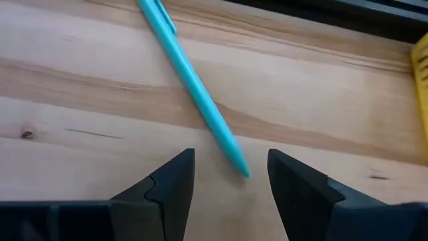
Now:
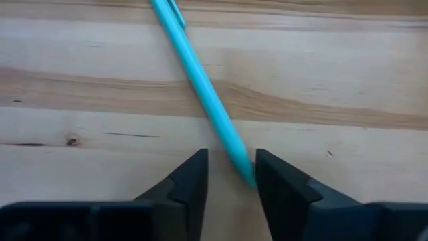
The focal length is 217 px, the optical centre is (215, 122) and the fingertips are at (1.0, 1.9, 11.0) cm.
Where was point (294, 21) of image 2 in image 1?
[265, 44]
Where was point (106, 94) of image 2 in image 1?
[73, 90]
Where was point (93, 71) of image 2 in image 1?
[63, 65]
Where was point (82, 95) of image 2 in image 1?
[47, 87]
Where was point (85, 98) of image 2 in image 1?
[50, 91]
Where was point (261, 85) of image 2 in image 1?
[230, 99]
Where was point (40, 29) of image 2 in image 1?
[8, 12]
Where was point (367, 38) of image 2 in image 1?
[325, 69]
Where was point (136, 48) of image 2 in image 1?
[116, 48]
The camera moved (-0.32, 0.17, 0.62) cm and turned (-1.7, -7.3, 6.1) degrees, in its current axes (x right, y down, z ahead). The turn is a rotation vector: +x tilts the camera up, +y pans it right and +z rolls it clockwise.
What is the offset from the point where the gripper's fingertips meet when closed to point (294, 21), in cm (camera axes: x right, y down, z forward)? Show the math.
Match in image 1: (265, 44)
Lens distortion: small
Corrected for the turn = (265, 44) rotated by (1.7, 7.3, -6.1) degrees = (286, 27)
Shift in x = 286 − 294 = -8 px, too small to triangulate
Depth by eye ≈ 13.5 cm
Right of the camera = (x − centre x) × depth / focal length = (294 − 215) × 13.5 / 217 = 4.9 cm
Down from the camera = (y − centre y) × depth / focal length = (21 − 122) × 13.5 / 217 = -6.3 cm
From the fingertips = (right, down, depth) − fingertips = (4.9, -6.3, 13.5) − (1.0, 1.9, 11.0) = (3.9, -8.2, 2.5) cm
Would closing now pinch that exact spot? no
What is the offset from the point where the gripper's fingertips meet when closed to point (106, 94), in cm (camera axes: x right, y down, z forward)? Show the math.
Match in image 1: (73, 90)
Lens distortion: small
Corrected for the turn = (73, 90) rotated by (1.7, 7.3, -6.1) degrees = (107, 99)
Shift in y = 99 − 94 = 5 px, too small to triangulate
Depth by eye ≈ 12.0 cm
Right of the camera = (x − centre x) × depth / focal length = (106 − 215) × 12.0 / 217 = -6.0 cm
Down from the camera = (y − centre y) × depth / focal length = (94 − 122) × 12.0 / 217 = -1.5 cm
From the fingertips = (right, down, depth) − fingertips = (-6.0, -1.5, 12.0) − (1.0, 1.9, 11.0) = (-7.0, -3.4, 1.0) cm
Would closing now pinch that exact spot? no
